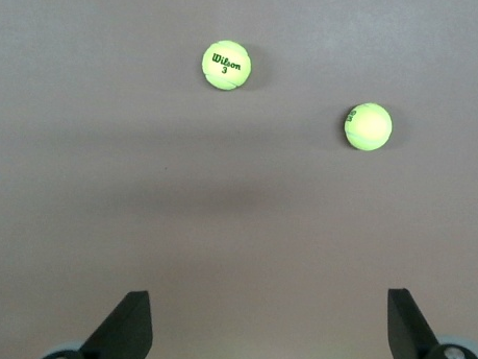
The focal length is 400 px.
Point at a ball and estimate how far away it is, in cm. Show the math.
Pixel: (369, 126)
Edges: (345, 127), (392, 127)
Size in pixels = 392 − 345 = 47 px
Actual size ≈ 6.6 cm
Distance from the camera = focal length × actual size ÷ size in pixels = 400 × 6.6 ÷ 47 = 56.2 cm
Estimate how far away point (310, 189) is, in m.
0.648
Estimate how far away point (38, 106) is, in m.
0.622
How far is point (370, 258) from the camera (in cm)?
67.1
